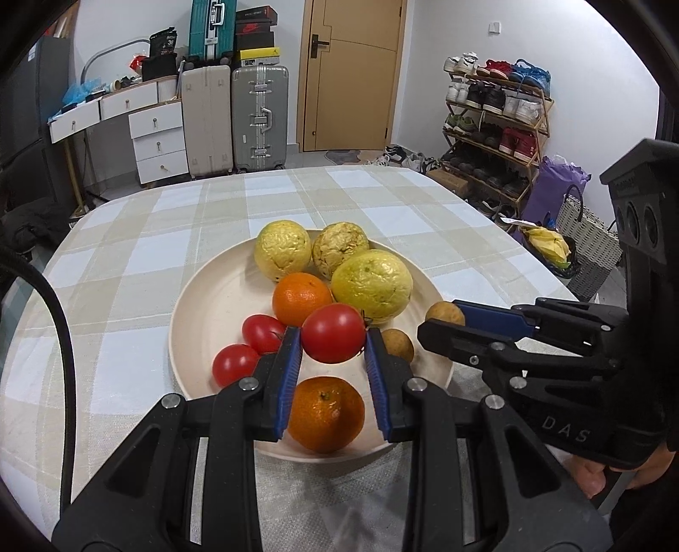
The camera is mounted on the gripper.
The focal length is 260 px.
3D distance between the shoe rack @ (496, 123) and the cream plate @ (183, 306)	1.974 meters
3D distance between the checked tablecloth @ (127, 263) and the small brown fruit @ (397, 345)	0.321 meters
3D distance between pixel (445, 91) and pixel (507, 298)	2.276 meters
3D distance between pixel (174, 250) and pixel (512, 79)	1.842 meters
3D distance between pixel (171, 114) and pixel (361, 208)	1.743 meters
